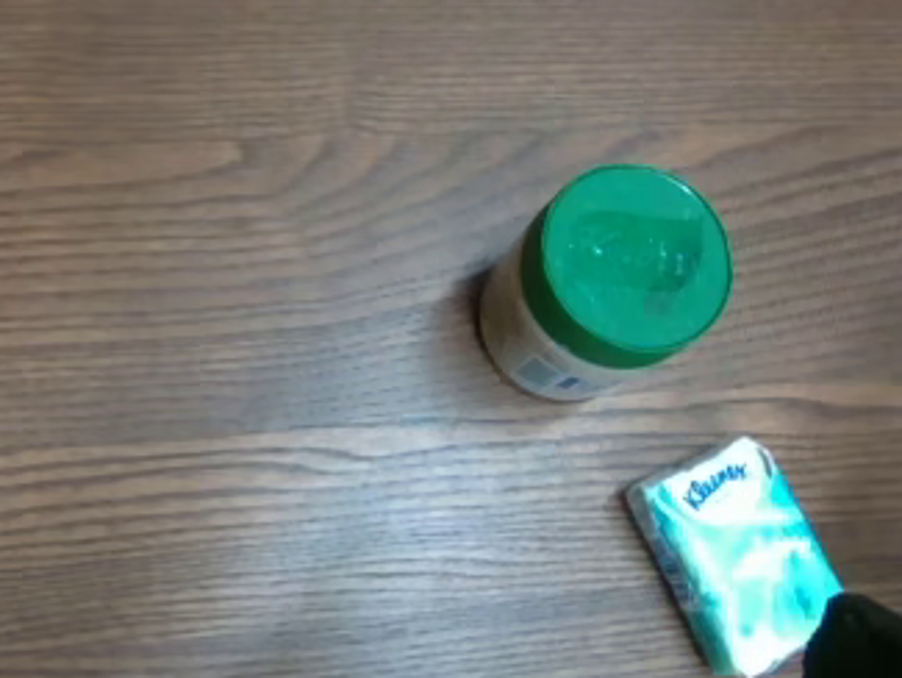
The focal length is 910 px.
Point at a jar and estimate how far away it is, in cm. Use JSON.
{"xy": [609, 284], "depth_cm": 28.6}
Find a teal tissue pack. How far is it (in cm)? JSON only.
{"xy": [720, 515], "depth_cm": 32.7}
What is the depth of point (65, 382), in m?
0.339
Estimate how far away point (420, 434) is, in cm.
35.1
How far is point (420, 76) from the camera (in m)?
0.395
